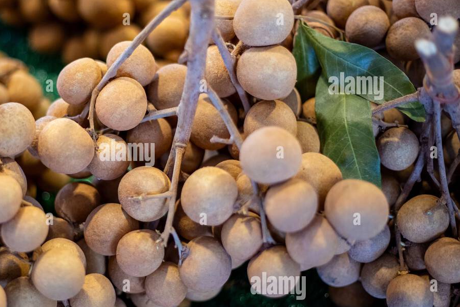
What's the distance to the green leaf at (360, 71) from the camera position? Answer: Somewhere near 0.375 meters.
